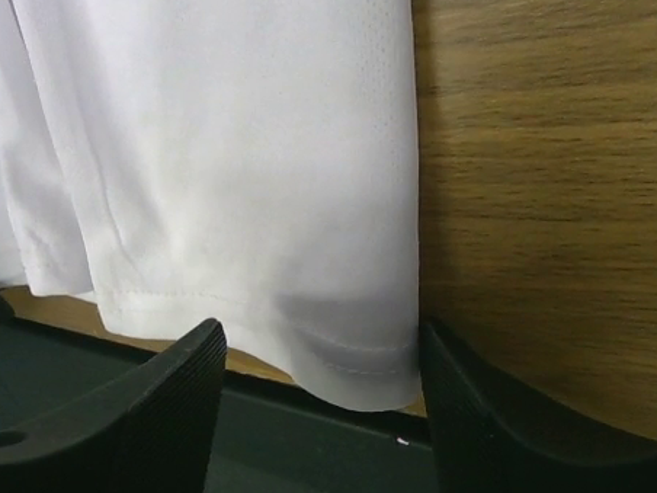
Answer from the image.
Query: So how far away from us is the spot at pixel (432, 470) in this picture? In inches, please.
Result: 6.7 in.
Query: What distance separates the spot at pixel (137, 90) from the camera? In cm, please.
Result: 16.5 cm.
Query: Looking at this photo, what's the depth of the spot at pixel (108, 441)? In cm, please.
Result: 7.8 cm.
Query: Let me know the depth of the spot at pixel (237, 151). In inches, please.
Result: 6.1 in.
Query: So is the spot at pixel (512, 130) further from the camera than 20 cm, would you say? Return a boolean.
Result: False
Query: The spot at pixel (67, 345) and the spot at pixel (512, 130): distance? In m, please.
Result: 0.227 m.
